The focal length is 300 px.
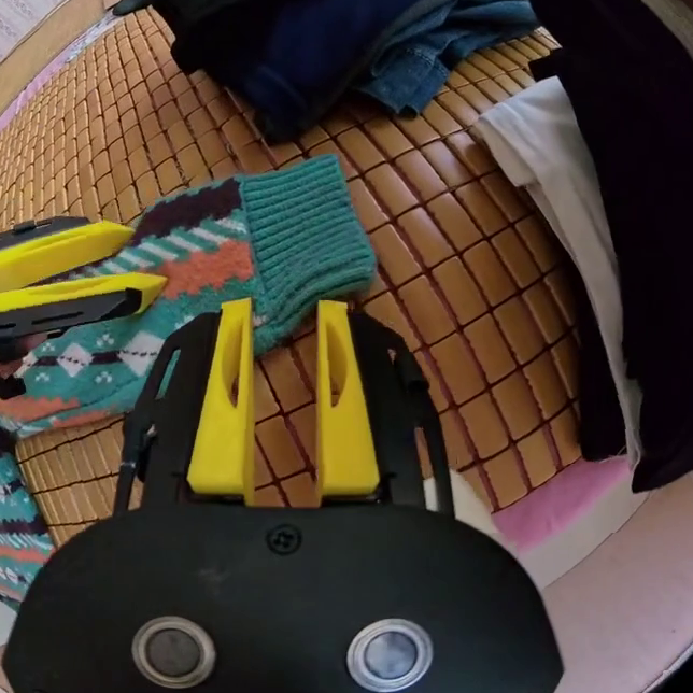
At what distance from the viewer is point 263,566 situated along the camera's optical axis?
4.4 cm

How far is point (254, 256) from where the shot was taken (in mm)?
187

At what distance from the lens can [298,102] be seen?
0.597 ft

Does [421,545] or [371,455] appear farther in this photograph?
[371,455]

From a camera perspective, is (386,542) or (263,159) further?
(263,159)

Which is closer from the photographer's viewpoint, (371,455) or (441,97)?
(371,455)

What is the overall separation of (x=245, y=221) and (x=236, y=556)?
0.20 m

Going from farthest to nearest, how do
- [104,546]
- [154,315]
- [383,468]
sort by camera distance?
[154,315]
[383,468]
[104,546]

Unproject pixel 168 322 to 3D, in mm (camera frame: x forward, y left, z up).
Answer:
(190, 127, 15)

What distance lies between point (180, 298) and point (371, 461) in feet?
0.60

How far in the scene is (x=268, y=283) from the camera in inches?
7.40

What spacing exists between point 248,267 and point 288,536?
0.17 metres

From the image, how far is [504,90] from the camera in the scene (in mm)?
191

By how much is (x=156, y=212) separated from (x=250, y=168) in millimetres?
88

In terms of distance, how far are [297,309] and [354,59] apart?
0.19 meters

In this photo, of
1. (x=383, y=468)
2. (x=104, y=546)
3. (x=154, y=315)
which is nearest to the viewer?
(x=104, y=546)

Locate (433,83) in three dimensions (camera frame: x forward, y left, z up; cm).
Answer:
(18.8, -8.6, 21.2)

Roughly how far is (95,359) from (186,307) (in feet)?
0.32

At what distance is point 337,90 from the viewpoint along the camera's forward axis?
7.02 inches

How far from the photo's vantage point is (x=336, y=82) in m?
0.17

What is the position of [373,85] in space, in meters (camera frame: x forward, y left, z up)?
(0.187, -0.034, 0.207)

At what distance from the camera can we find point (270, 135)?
20.3 centimetres

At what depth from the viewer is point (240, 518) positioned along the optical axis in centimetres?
5.0
